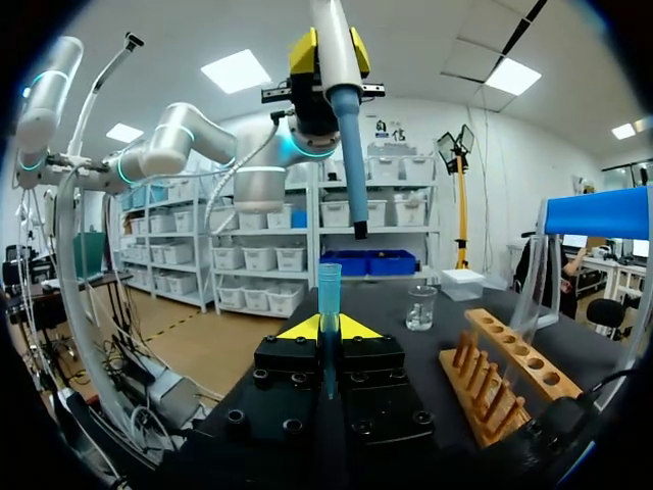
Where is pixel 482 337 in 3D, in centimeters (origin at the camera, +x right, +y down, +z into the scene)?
(29.4, 19.1, 30.9)

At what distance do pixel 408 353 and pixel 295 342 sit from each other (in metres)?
0.308

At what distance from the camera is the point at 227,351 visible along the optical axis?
4.678ft

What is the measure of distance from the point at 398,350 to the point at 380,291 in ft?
2.090

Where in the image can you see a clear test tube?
(329, 307)

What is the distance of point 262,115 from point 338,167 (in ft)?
4.953

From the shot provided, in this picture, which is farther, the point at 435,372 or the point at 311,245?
the point at 311,245

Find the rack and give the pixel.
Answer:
(500, 379)

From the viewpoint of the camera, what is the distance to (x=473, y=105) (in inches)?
79.80

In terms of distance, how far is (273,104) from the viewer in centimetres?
241.2

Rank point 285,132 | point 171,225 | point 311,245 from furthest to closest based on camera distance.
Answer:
1. point 171,225
2. point 311,245
3. point 285,132

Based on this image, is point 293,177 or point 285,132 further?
point 293,177

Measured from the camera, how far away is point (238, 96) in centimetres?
210.3

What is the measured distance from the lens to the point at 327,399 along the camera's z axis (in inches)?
8.56

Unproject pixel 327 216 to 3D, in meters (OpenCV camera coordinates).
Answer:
(-0.035, -0.199, 1.957)

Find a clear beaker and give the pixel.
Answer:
(420, 307)

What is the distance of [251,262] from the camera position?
80.84 inches

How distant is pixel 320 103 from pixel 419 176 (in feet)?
6.057

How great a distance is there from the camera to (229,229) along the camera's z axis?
205.7 cm

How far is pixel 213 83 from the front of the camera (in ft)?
5.637
